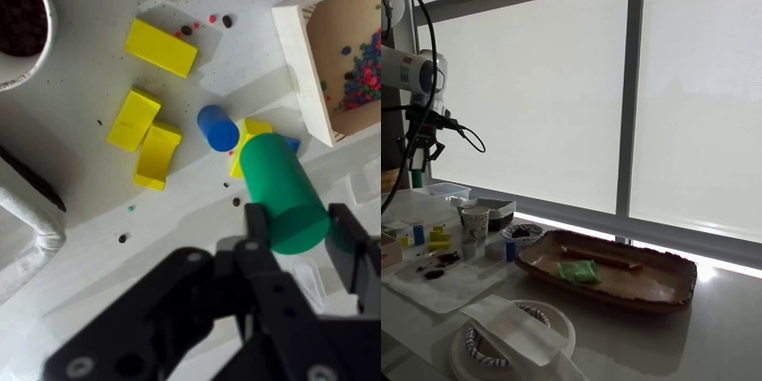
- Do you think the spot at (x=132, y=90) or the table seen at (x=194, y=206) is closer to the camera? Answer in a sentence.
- Depth-wise, of the spot at (x=132, y=90) and the table seen at (x=194, y=206), the nearer is the spot at (x=132, y=90).
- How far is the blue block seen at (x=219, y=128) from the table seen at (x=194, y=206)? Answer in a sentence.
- The distance separating the blue block seen at (x=219, y=128) and the table seen at (x=194, y=206) is roughly 4.7in.
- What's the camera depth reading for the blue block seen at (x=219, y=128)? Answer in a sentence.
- Along the camera's viewing axis, the blue block seen at (x=219, y=128) is 13.3in out.
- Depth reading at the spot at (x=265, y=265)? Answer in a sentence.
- As far as I can tell, the spot at (x=265, y=265) is 4.5in from the camera.
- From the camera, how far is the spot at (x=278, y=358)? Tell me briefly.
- The spot at (x=278, y=358) lies at roughly 2.9in from the camera.
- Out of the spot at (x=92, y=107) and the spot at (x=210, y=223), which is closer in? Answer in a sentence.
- In the depth comparison of the spot at (x=92, y=107) and the spot at (x=210, y=223), the closer one is the spot at (x=92, y=107).
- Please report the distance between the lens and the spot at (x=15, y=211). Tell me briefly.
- The spot at (x=15, y=211) is at a depth of 12.5in.
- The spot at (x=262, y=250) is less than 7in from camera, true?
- Yes
